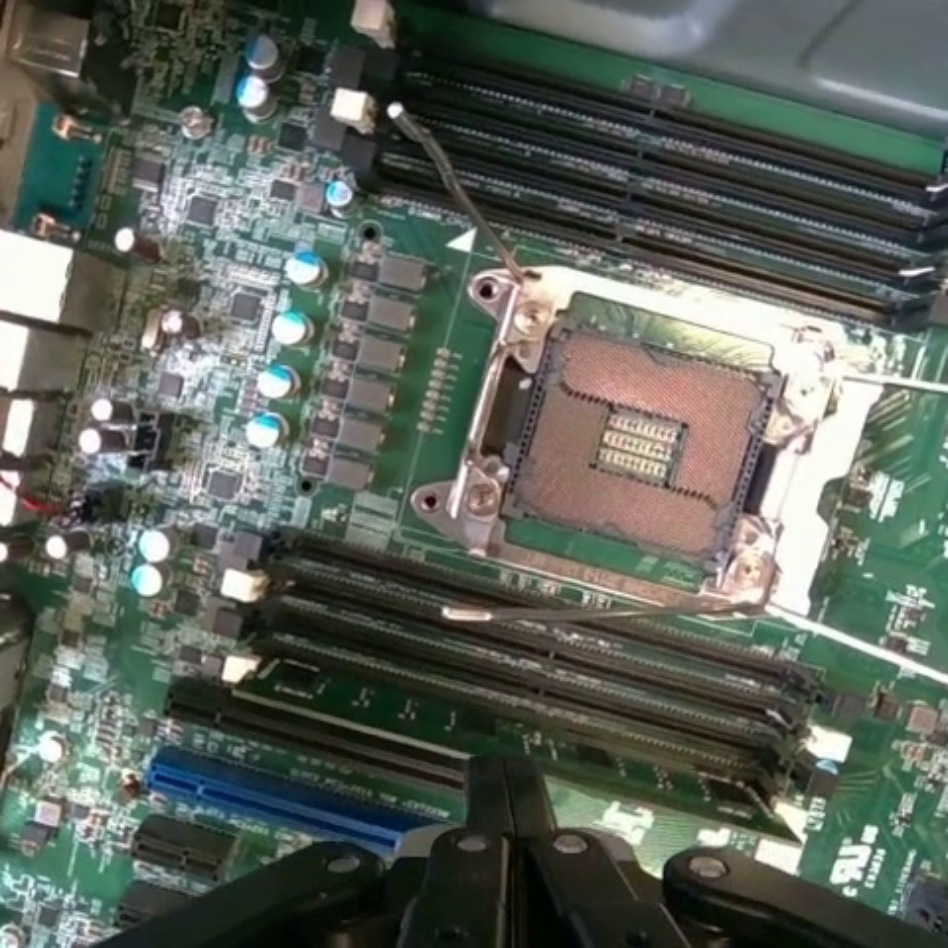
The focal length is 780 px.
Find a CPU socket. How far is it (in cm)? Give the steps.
Location: (650, 425)
Edges: (481, 391), (824, 485)
Apparent size = sqrt((824 - 481)**2 + (485 - 391)**2) = 356 px
True size ~ 8.6 cm
Distance = focal length * true size / apparent size = 780 * 8.6 / 356 = 18.8 cm
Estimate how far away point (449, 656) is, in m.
0.20
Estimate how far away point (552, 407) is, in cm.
19.8
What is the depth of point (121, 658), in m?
0.21
